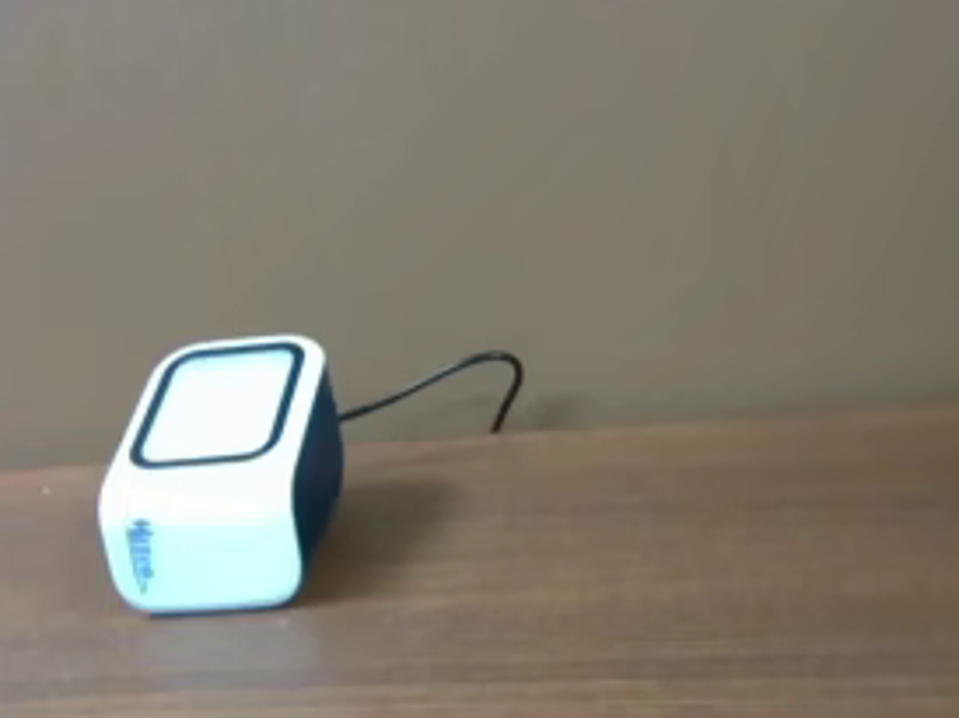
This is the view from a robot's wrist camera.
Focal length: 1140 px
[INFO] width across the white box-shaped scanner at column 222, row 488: 103 millimeters.
